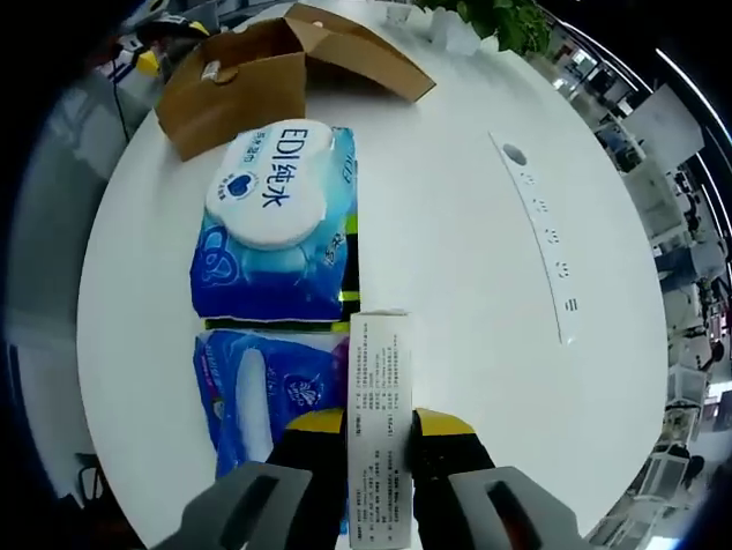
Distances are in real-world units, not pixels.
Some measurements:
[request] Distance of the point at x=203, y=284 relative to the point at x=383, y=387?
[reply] They're about 4.2 inches apart.
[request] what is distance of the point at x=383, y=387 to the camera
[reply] About 3.5 inches.
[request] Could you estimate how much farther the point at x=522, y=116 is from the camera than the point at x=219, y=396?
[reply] Roughly 9.2 inches farther from the camera.
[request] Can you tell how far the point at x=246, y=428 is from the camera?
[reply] Estimated at 3.4 inches.
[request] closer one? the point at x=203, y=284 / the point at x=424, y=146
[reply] It looks like the point at x=203, y=284 is nearer.
